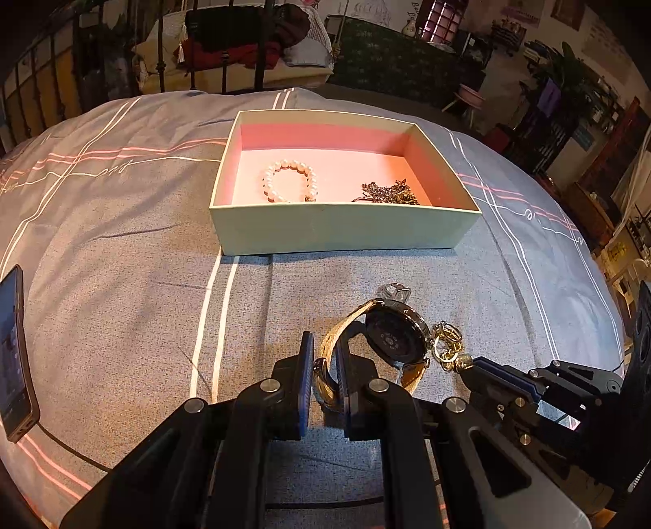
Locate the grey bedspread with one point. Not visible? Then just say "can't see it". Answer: (122, 285)
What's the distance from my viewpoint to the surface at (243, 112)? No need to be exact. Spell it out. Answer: Twenty-one centimetres
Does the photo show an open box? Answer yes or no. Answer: Yes
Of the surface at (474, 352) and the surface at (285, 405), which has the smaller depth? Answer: The surface at (285, 405)
